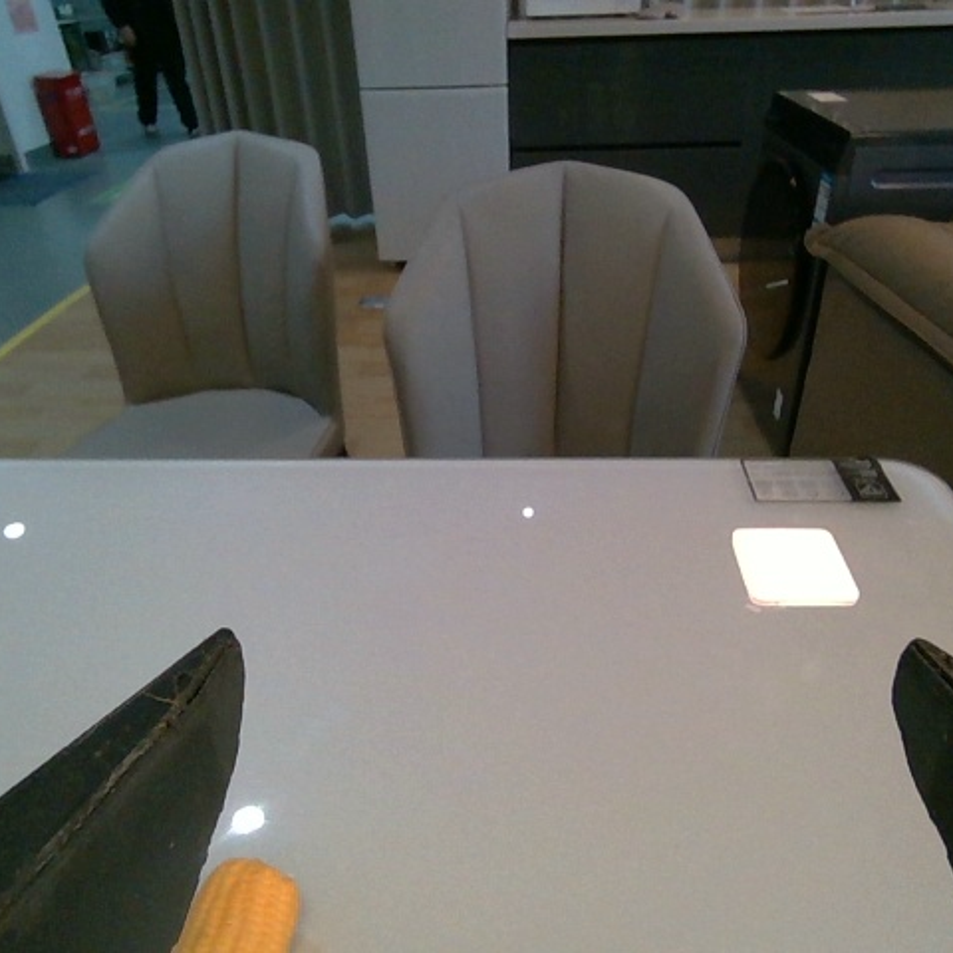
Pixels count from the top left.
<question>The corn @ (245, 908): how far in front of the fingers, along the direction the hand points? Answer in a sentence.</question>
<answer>Projected onto the approach axis, the distance from the fingertips to the corn @ (245, 908) comes to 0.158 m.</answer>
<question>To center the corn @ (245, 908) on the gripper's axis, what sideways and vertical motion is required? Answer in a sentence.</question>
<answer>The in-plane displacement from the gripper axis to the corn @ (245, 908) amounts to 0.137 m left and 0.310 m down.</answer>
